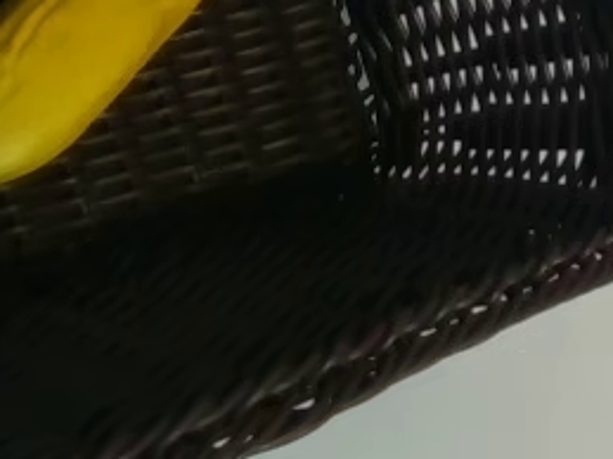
Operator: What's the distance from my viewpoint to point (128,192), in centimeters? Leave out the unit.
Robot: 36.4
Operator: how far away is point (422,268) from the camera in this shot
Measure in centimeters. Leave out the unit.
Robot: 33.4
Operator: Which one's further back, point (221,39) or point (183,401)?
Robot: point (221,39)
Operator: How far into the scene is point (204,5), counting from the camera, in centimeters? Leave out the unit.
Robot: 38.5
Operator: Tell me the distance between the camera and point (363,356). Measure in centimeters. Leave out the unit.
Robot: 29.3
